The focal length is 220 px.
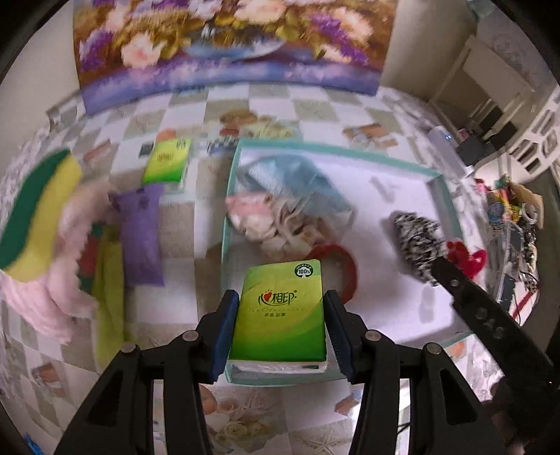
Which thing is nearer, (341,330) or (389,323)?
(341,330)

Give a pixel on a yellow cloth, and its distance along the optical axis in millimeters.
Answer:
(109,298), 146 millimeters

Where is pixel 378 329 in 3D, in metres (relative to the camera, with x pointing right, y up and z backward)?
(0.101, -0.091, -0.189)

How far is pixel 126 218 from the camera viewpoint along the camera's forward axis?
0.17m

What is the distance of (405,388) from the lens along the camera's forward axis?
17.0cm

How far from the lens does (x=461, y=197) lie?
27.9 cm

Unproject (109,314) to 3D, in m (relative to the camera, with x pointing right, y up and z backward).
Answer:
(-0.157, -0.068, -0.143)

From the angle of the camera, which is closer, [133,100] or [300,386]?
[300,386]

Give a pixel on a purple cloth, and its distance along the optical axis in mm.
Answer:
(142, 231), 171 mm

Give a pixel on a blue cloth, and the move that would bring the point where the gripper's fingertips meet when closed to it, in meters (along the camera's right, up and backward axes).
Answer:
(291,179), offset (0.011, 0.091, -0.059)

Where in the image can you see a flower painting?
(228, 46)

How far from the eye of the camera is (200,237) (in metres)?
0.20

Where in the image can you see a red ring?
[345, 263]

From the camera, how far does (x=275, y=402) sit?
0.16 metres

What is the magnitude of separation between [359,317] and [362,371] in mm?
29

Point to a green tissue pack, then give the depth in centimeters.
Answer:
(282,308), 10.6 centimeters

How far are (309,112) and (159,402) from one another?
41.4 centimetres

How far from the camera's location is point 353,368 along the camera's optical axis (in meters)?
0.07

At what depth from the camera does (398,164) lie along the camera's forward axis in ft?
0.79

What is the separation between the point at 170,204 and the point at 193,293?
0.10 m

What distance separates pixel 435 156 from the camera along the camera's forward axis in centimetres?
30.2

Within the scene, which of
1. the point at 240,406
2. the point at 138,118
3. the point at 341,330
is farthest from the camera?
the point at 138,118

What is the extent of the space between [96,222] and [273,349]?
0.21 meters
